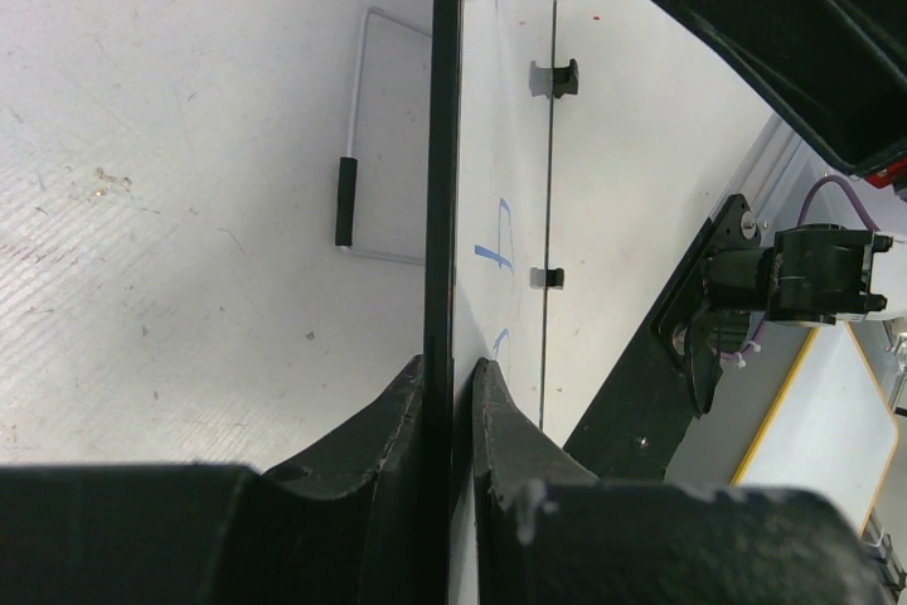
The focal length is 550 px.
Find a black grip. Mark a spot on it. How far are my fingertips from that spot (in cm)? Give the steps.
Where the fingertips would meet: pixel (451, 371), depth ≈ 14.9 cm
Black grip: pixel (349, 164), depth ≈ 33.0 cm
Forward = object depth - fingertip depth = 33.0 - 14.9 = 18.1 cm
Right of the fingertips ≈ -6.8 cm
Down from the fingertips ≈ -10.5 cm
Straight-line distance = √(forward² + right² + down²) = √(18.1² + (-6.8)² + (-10.5)²) = 22.0 cm
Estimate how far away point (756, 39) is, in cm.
13.8
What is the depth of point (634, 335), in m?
0.494
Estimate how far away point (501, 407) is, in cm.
10.8
